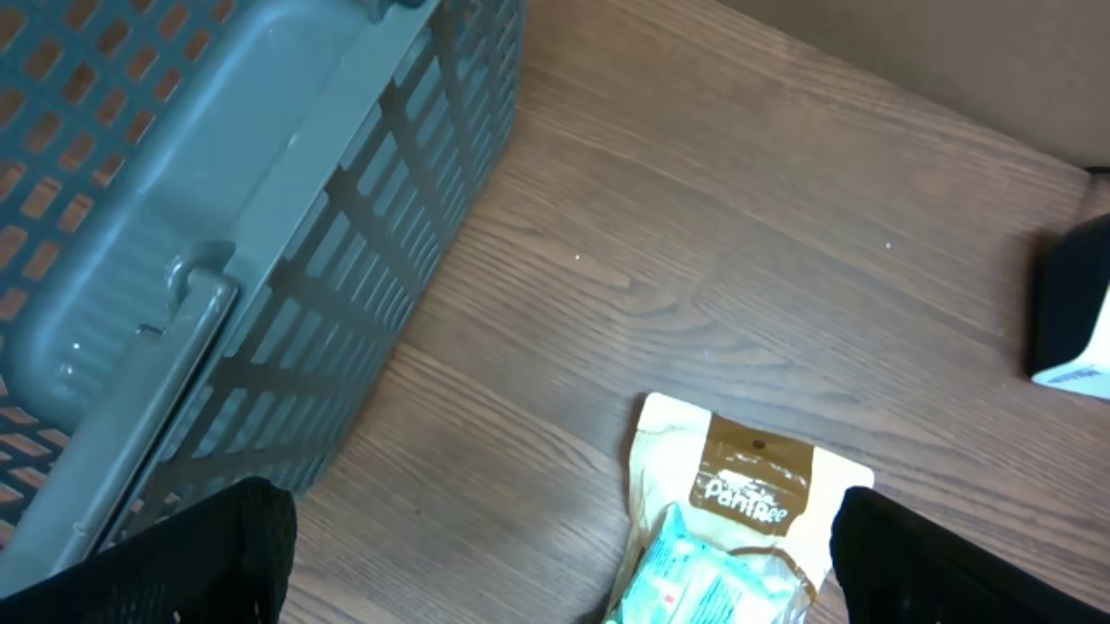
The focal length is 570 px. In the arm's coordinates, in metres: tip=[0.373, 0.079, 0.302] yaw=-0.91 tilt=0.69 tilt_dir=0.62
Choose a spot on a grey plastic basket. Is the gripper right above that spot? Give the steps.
Grey plastic basket: pixel (252, 144)
Spot straight below the gripper: (540, 461)
Gap right in the image ≈ -0.224 m
Gap up in the image ≈ 0.232 m
Image right, in the arm's axes = (cos(yaw), sin(yaw)) = (cos(-0.91), sin(-0.91)) = (0.614, -0.790)
Image up, in the arm's axes = (-sin(yaw), cos(yaw)) = (0.790, 0.614)
Move = gap right * image right + gap up * image up = -0.224 * (0.614, -0.790) + 0.232 * (0.790, 0.614) = (0.046, 0.319) m
Goal = tip + move = (0.373, 0.079) + (0.046, 0.319) = (0.419, 0.398) m
Distance to move = sqrt(0.046^2 + 0.319^2) = 0.322 m
Lined up (within 0.02 m)? 0.322 >= 0.02, so no
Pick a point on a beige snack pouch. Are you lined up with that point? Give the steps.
Beige snack pouch: pixel (753, 486)
Spot straight below the gripper: (540, 461)
Gap right in the image ≈ 0.134 m
Gap up in the image ≈ -0.013 m
Image right, in the arm's axes = (cos(yaw), sin(yaw)) = (cos(-0.91), sin(-0.91)) = (0.614, -0.790)
Image up, in the arm's axes = (-sin(yaw), cos(yaw)) = (0.790, 0.614)
Move = gap right * image right + gap up * image up = 0.134 * (0.614, -0.790) + (-0.013) * (0.790, 0.614) = (0.072, -0.114) m
Goal = tip + move = (0.373, 0.079) + (0.072, -0.114) = (0.445, -0.035) m
Distance to move = sqrt(0.072^2 + (-0.114)^2) = 0.135 m
Lined up (within 0.02 m)? 0.135 >= 0.02, so no
